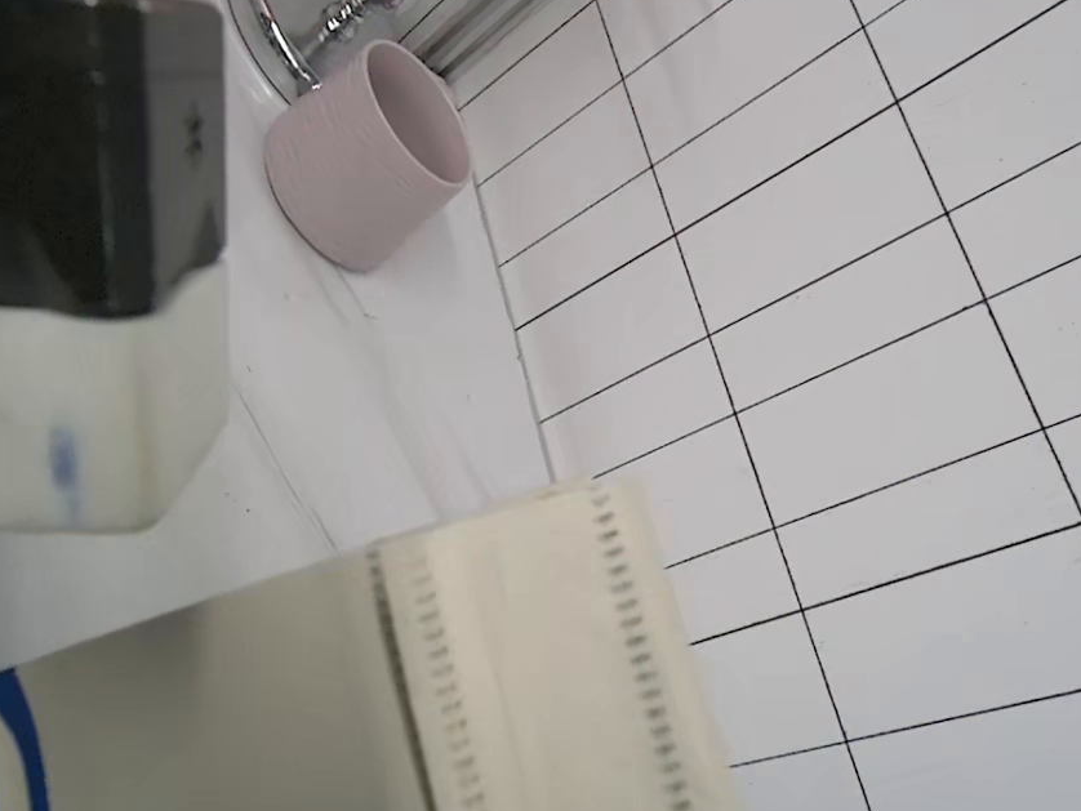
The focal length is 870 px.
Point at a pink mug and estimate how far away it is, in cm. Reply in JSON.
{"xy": [366, 147], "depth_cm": 47.5}
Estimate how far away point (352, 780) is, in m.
0.095
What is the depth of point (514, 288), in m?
0.734
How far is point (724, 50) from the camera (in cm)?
63.0
